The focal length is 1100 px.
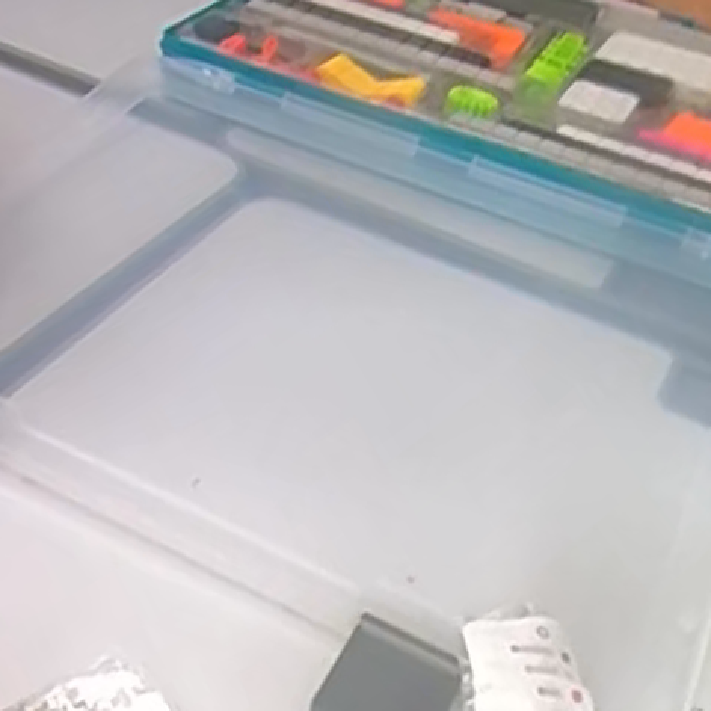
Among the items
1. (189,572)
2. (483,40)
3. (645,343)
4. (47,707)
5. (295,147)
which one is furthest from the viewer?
(483,40)

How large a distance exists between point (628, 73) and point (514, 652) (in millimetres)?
403

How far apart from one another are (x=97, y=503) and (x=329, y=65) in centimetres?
31.0

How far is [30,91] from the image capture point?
594mm

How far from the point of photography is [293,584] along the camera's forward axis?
37.2 centimetres

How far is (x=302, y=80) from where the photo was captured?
57.8 cm

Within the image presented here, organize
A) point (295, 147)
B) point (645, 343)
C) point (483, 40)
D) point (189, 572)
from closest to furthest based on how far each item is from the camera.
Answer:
point (189, 572), point (645, 343), point (295, 147), point (483, 40)

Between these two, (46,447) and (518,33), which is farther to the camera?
(518,33)

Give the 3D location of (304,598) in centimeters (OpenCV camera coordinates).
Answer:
(-1.7, 8.0, 36.8)

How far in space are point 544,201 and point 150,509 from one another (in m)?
0.261

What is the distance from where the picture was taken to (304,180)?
0.560 metres

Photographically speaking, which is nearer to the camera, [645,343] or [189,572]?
[189,572]

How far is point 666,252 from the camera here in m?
0.519

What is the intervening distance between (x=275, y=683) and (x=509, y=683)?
0.071m

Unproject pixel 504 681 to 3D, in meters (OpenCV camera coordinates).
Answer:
(0.045, 0.098, 0.336)

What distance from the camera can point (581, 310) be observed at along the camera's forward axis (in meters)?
0.516

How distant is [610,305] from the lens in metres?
0.522

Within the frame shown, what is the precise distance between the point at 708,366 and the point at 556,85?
21.5 centimetres

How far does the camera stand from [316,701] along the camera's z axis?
0.341 meters

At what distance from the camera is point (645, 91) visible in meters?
0.621

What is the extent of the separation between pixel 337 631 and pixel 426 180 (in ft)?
0.862

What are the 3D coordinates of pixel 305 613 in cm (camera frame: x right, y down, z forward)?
(-1.6, 8.4, 36.3)
